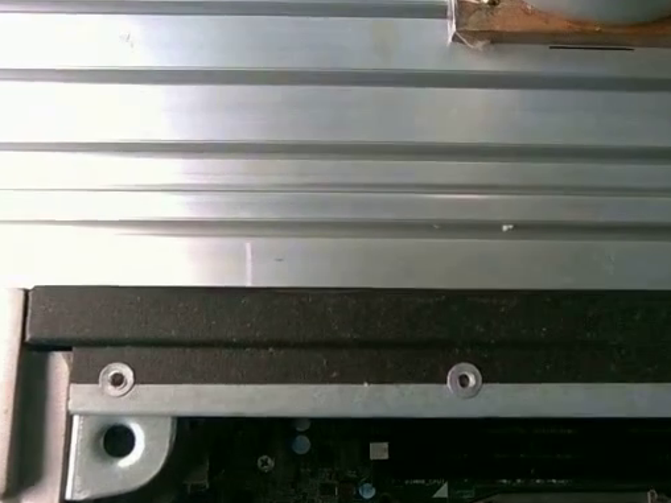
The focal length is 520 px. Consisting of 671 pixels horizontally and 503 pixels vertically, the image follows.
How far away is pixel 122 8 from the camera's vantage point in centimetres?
28.3

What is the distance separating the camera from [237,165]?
26.3 cm

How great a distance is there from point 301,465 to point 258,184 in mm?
134

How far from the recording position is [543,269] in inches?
9.90

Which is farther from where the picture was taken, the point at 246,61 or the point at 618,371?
the point at 246,61

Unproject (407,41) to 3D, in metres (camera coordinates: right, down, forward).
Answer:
(0.038, -0.109, 0.276)

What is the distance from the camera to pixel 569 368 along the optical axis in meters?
0.074

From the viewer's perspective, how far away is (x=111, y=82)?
0.895 feet

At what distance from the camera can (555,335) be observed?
0.074m

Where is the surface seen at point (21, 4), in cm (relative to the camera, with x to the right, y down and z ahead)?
(-16.4, -12.9, 28.4)

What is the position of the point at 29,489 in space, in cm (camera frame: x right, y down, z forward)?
(-4.4, 3.4, 7.3)

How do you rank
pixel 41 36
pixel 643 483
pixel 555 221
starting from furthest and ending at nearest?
pixel 41 36 > pixel 555 221 > pixel 643 483

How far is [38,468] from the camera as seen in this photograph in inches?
2.90

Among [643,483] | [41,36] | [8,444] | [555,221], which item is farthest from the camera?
[41,36]

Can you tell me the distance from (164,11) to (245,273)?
5.81 inches

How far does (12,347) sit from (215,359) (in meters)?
0.029

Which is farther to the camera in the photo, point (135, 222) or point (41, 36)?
point (41, 36)

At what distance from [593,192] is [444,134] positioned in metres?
0.081

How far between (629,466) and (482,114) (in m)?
0.177

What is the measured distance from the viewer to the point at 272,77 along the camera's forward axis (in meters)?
0.273

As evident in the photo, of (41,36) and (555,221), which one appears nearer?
(555,221)

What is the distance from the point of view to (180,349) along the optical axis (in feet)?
0.247

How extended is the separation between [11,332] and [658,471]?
238 millimetres
